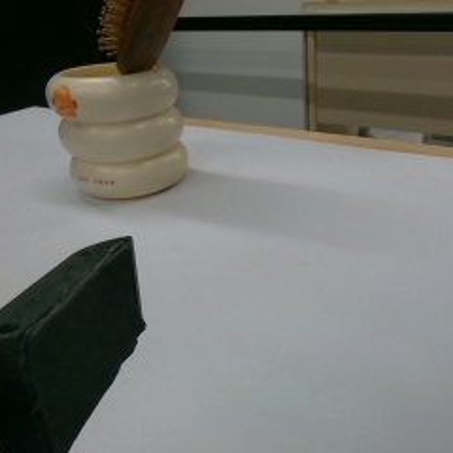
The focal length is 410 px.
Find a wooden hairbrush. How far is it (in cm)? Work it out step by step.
Position in the image: (136, 21)
Opposite edges: (99, 36), (168, 36)
Apparent size = 168 - 99 = 69 px
Real size ~ 5.0 cm
Depth = focal length * real size / apparent size = 410 * 5.0 / 69 = 29.7 cm
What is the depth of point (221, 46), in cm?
156.7
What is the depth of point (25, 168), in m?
0.424
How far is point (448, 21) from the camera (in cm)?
96.7
